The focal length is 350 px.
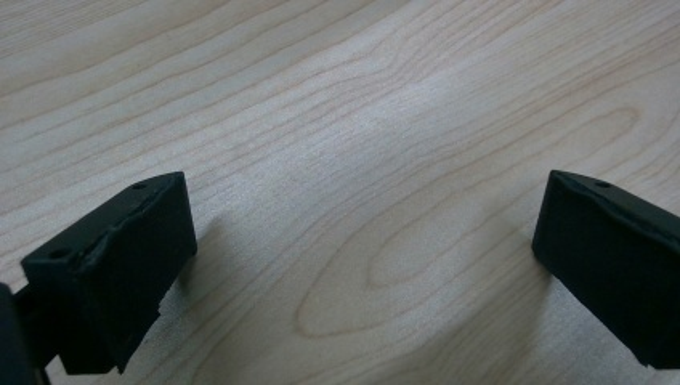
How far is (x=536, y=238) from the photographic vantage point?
0.09m

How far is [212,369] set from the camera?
0.08 m

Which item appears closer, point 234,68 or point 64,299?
point 64,299

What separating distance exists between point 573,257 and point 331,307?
5.7 cm

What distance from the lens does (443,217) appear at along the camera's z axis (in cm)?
10.0

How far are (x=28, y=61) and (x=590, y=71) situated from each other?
0.19m

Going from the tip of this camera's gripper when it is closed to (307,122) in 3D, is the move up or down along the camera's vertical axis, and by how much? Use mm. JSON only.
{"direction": "up", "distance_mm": 24}

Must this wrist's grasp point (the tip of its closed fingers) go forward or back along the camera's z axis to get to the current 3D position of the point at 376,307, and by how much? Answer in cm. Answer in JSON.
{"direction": "back", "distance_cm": 2.2}

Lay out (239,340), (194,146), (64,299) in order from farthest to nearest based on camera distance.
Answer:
(194,146) > (239,340) > (64,299)

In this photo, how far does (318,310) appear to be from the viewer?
0.09 meters

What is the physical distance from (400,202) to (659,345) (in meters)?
0.06

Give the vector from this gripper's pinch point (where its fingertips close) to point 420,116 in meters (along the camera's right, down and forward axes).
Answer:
(0.016, -0.027, 0.001)

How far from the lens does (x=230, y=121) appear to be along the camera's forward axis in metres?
0.11

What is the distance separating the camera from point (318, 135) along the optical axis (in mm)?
109

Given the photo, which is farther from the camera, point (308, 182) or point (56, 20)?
point (56, 20)

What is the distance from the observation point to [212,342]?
0.09 metres

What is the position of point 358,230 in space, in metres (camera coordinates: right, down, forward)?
(0.005, 0.010, 0.098)

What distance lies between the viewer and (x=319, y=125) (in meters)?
0.11

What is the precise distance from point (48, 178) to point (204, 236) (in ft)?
0.17

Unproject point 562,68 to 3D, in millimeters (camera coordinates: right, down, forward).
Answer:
(78, -44, 122)

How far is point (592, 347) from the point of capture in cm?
8.7

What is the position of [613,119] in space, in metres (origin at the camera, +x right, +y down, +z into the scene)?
(0.090, -0.024, 0.114)

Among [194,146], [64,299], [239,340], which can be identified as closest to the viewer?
[64,299]

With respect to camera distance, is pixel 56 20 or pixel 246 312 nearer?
pixel 246 312

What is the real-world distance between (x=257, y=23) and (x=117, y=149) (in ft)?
0.21

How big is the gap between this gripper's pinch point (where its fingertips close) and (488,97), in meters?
0.05
